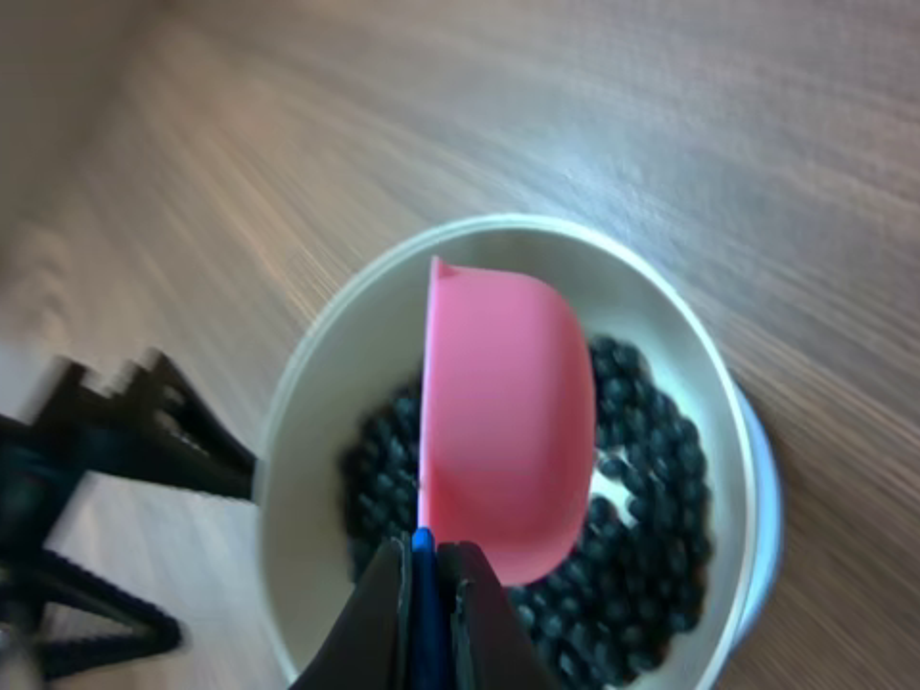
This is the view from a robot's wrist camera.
**If I'm looking through this camera, how far away is the pink scoop?
A. 8.1 in B. 4.8 in C. 22.6 in D. 13.5 in**
B.

**If I'm looking through this camera, how far away is the white bowl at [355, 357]?
A. 5.7 in B. 9.4 in**
B.

**Tell me the horizontal and vertical moves to align the end effector with the pink scoop.**
Right by 0.6 in, up by 0.4 in.

**Would you need to slide right to line up with the white bowl?
A. No B. Yes**
A.

